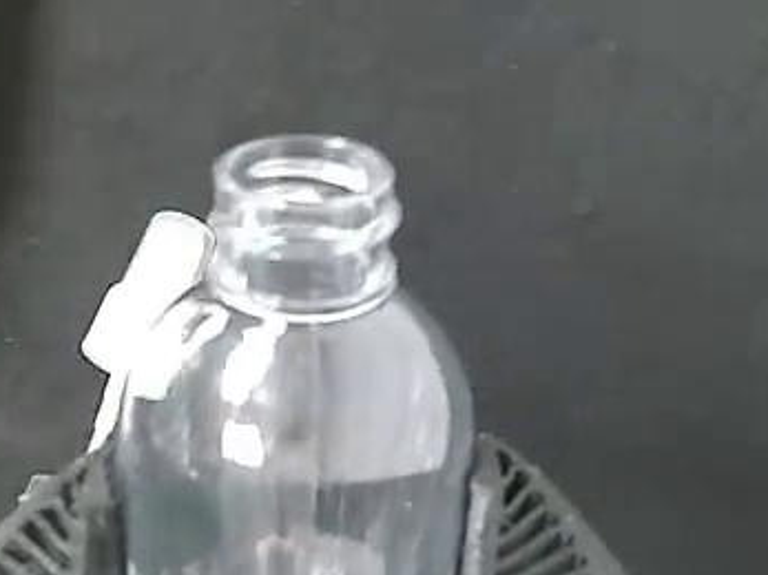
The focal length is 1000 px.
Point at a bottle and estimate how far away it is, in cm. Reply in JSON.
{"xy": [291, 461], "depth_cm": 10.2}
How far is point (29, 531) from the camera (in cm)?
10.9
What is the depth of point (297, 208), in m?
0.101
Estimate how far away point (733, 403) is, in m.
0.246
